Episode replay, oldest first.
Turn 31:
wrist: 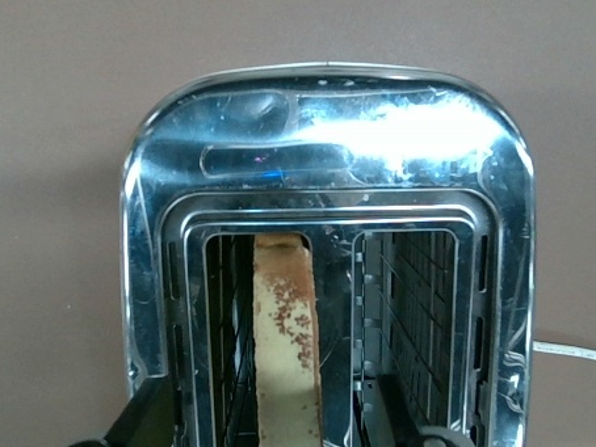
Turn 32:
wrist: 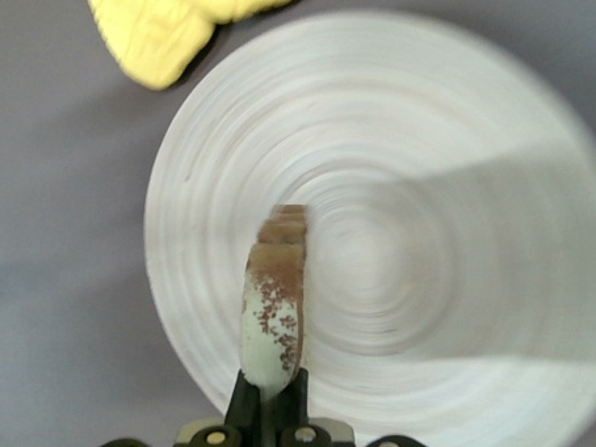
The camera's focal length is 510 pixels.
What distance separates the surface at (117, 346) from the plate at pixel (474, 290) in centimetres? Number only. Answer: 32
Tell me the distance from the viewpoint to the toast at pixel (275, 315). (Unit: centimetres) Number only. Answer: 14
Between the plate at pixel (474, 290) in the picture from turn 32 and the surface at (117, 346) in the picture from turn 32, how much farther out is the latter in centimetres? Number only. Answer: 16
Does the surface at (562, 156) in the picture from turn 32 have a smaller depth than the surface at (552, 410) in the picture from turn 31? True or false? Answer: True.
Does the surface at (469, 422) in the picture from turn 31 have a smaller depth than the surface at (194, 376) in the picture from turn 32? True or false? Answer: True.
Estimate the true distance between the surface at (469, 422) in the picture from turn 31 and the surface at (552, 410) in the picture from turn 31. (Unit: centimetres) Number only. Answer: 24
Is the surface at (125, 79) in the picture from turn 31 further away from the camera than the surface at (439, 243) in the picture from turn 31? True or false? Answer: True.
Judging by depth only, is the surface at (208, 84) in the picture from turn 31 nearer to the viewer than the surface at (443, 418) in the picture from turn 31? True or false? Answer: True.
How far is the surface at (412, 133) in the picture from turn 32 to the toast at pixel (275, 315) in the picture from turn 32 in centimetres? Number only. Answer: 18
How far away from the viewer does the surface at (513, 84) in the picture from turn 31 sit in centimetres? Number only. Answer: 34
